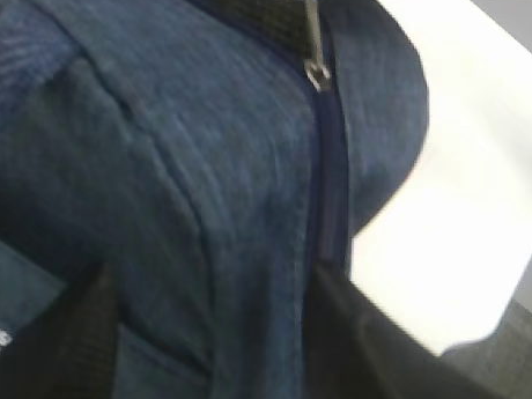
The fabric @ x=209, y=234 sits 32 mm from the gripper's fingertips.
